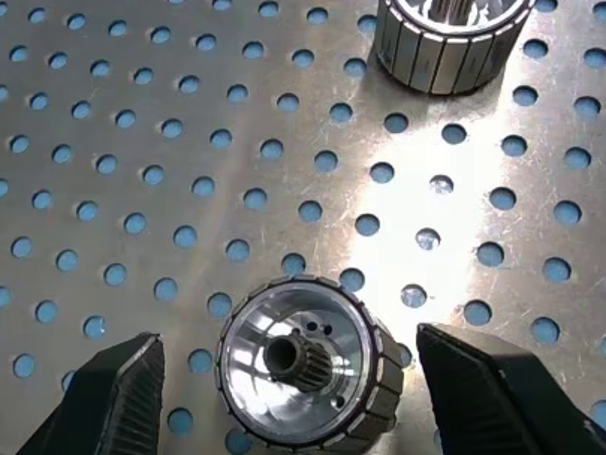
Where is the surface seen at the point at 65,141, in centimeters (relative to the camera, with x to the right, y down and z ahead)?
(-7.1, -2.6, 17.1)

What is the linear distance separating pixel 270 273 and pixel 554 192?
0.232 ft

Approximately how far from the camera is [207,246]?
0.502 feet

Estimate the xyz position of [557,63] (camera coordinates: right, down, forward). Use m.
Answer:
(0.065, -0.042, 0.162)

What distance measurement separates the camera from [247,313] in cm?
12.2

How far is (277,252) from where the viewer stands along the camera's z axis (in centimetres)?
15.0

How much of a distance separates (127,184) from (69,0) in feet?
0.248

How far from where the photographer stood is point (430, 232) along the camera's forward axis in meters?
0.151

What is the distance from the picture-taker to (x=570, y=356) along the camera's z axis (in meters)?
0.133

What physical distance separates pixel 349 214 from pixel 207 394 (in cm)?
5.7

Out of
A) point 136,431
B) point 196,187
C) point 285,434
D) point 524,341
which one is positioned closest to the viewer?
point 136,431

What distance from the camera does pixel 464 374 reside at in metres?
0.097

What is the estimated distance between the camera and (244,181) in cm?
15.9

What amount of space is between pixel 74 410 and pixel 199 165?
97 millimetres

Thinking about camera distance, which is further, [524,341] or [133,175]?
[133,175]

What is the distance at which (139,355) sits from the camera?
0.325 feet

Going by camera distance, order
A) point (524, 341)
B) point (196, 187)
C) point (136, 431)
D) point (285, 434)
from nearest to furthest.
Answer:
1. point (136, 431)
2. point (285, 434)
3. point (524, 341)
4. point (196, 187)

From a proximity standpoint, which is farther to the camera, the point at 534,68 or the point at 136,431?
the point at 534,68

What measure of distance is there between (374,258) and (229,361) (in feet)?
0.158

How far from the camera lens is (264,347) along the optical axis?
0.118 m

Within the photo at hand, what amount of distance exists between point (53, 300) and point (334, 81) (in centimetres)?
9.8

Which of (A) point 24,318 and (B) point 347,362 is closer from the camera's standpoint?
(B) point 347,362

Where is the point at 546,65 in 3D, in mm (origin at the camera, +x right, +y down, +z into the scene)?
(63, -42, 163)
